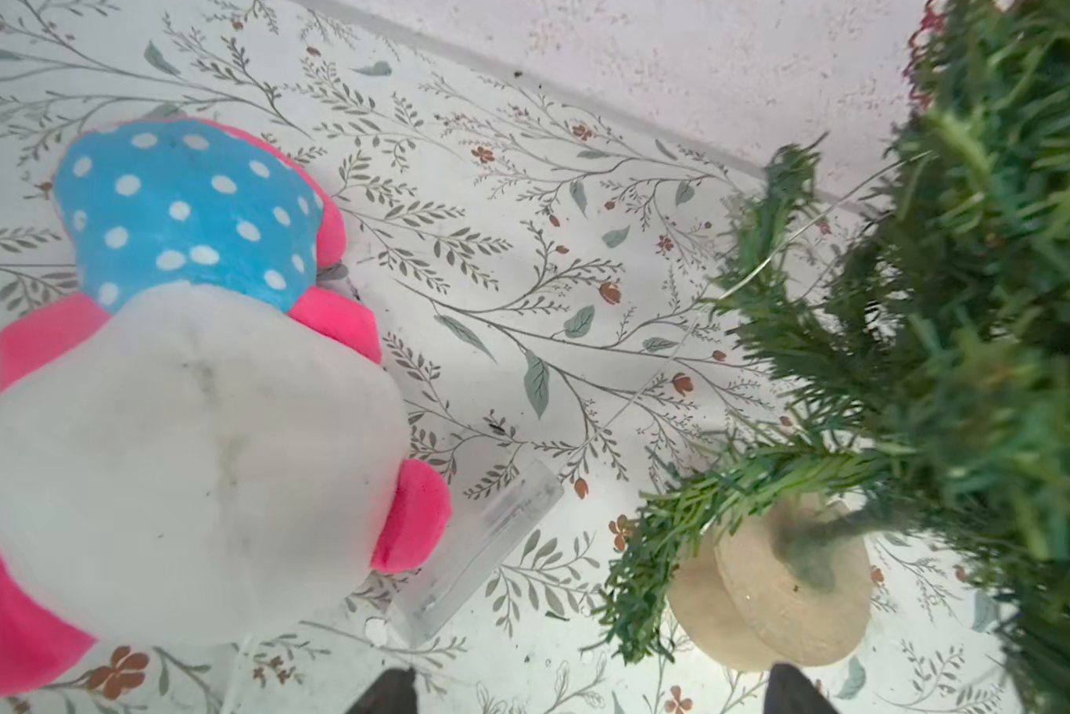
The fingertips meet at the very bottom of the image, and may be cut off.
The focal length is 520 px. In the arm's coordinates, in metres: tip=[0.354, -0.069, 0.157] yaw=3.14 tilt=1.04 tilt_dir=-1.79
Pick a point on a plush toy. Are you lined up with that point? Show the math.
Plush toy: at (173, 420)
Spot straight below the gripper: (477, 709)
Error right in the picture ~ -0.107 m
Error up in the picture ~ 0.067 m
Picture right, in the arm's axes = (cos(yaw), sin(yaw)) = (cos(3.14), sin(3.14)) = (-1.000, 0.002)
Picture up, in the arm's axes = (-sin(yaw), cos(yaw)) = (-0.002, -1.000)
Move = error right * picture right + error up * picture up = -0.107 * (-1.000, 0.002) + 0.067 * (-0.002, -1.000) = (0.107, -0.067) m
New position = tip + move = (0.354, -0.069) + (0.107, -0.067) = (0.461, -0.136) m
Length of the move = sqrt(0.107**2 + (-0.067)**2) = 0.126 m
Lined up (within 0.02 m)? 0.126 >= 0.02, so no
